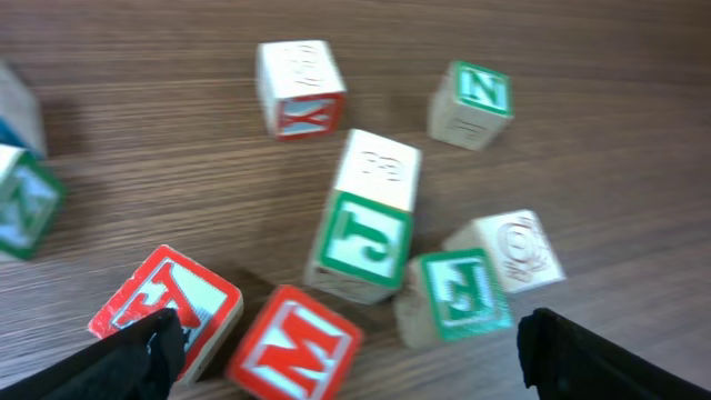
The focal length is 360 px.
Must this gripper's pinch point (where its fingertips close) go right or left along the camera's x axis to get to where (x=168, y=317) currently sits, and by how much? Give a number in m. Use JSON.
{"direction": "left", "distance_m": 0.046}

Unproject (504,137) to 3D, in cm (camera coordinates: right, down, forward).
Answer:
(8.9, -3.8, 21.5)

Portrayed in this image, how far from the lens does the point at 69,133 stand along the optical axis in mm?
153

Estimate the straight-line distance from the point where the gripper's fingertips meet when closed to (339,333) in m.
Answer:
0.019

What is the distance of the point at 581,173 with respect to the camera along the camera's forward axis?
0.216m

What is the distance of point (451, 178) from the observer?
0.191 meters

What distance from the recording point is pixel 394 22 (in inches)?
9.40

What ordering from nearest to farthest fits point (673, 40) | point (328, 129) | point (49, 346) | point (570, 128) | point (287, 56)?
point (49, 346)
point (287, 56)
point (328, 129)
point (570, 128)
point (673, 40)

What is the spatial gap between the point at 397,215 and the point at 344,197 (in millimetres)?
21

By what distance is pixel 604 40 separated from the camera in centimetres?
29.6

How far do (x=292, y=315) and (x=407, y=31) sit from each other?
20.1cm

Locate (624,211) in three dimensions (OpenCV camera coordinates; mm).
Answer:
(158, 6, 210)

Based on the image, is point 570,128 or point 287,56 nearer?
point 287,56

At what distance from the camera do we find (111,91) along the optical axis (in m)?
0.167

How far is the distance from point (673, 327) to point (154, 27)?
1.020 ft

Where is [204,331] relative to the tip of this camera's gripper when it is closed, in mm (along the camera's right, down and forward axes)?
(-43, 5, 10)

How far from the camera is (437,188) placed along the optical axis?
0.611 feet

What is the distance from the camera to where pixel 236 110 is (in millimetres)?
178

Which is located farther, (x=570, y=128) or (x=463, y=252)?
(x=570, y=128)

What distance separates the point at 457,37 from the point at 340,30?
0.084 metres

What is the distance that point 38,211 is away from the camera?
12.7cm

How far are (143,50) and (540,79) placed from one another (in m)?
0.246

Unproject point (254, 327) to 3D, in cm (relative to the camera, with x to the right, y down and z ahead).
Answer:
(-3.0, 3.8, 10.8)

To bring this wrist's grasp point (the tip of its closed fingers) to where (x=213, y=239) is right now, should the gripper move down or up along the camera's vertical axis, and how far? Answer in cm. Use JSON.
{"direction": "up", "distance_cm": 1.8}

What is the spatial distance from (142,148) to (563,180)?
8.75 inches

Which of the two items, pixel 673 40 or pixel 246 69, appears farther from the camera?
pixel 673 40

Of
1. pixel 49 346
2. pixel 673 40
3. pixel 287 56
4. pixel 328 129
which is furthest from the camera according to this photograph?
pixel 673 40
